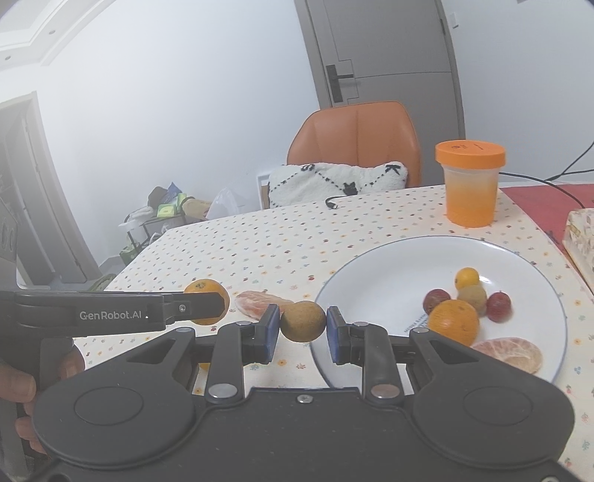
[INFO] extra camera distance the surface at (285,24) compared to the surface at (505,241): 99 cm
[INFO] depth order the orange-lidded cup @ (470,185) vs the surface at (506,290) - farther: The orange-lidded cup @ (470,185)
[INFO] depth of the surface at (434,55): 124 cm
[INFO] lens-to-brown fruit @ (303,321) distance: 12 cm
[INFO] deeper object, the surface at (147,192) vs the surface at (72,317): The surface at (147,192)
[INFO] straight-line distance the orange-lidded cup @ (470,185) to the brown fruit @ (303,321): 30 cm
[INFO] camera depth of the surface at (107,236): 223 cm
